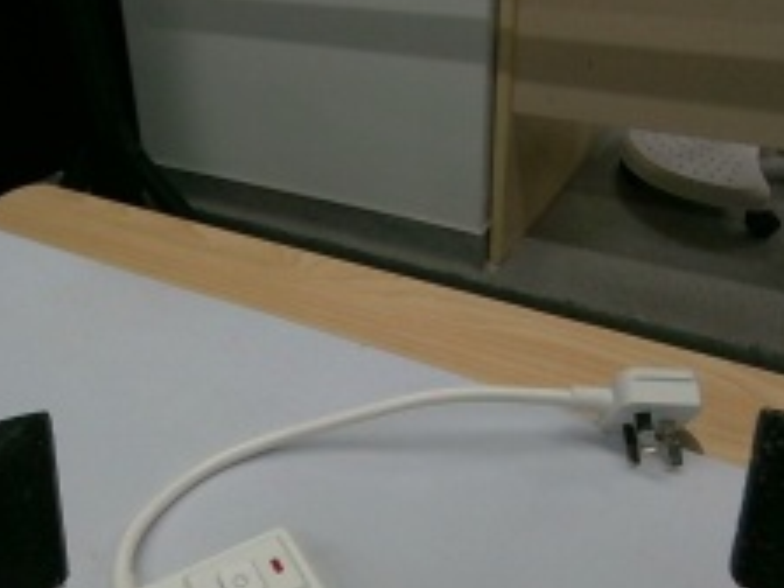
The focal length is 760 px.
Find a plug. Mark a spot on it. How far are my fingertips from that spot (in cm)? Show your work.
Where the fingertips would meet: pixel (390, 450), depth ≈ 11.2 cm
Plug: pixel (656, 393), depth ≈ 31.4 cm
Forward = object depth - fingertip depth = 31.4 - 11.2 = 20.2 cm
Right of the fingertips ≈ 12.6 cm
Down from the fingertips ≈ -0.8 cm
Total distance = √(forward² + right² + down²) = √(20.2² + 12.6² + (-0.8)²) = 23.8 cm
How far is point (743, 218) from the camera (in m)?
1.609
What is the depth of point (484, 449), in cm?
34.1
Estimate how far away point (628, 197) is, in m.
1.752
